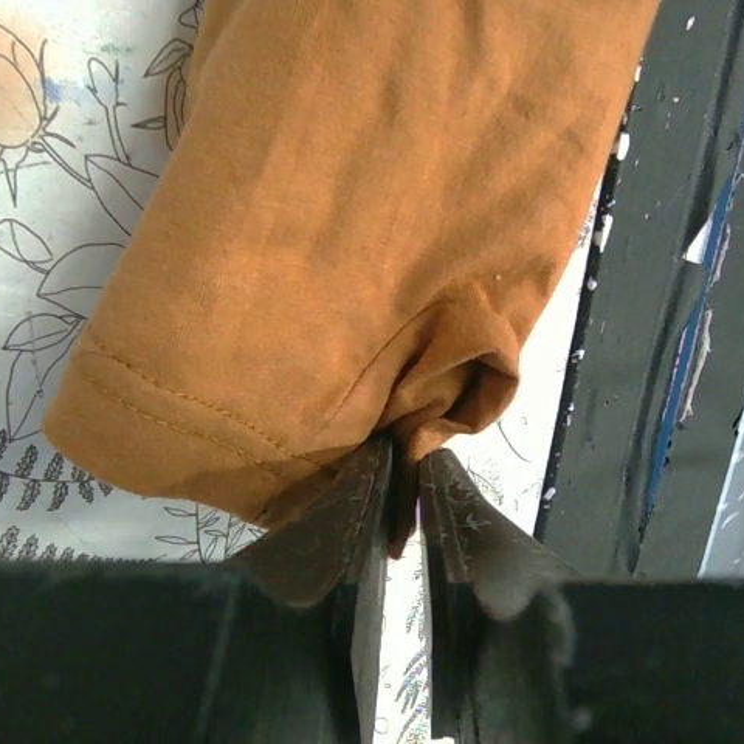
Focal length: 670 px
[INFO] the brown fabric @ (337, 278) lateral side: left
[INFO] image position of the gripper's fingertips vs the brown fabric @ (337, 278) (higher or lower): lower
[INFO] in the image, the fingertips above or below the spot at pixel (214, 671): above
